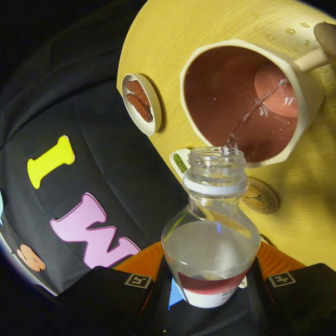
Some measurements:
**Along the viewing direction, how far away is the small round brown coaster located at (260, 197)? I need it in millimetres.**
242 mm.

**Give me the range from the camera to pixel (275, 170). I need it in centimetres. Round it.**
19 cm.

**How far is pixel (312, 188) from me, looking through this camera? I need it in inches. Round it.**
6 in, roughly.

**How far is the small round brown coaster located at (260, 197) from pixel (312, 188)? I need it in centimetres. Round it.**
Roughly 11 cm in a straight line.

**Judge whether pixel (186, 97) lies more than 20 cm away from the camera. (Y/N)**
N

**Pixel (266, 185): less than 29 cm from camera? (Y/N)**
Y

